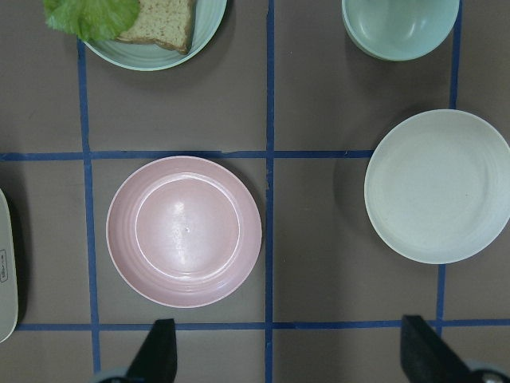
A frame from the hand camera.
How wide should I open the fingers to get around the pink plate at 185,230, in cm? 20.3 cm
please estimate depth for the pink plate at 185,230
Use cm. 49.9 cm
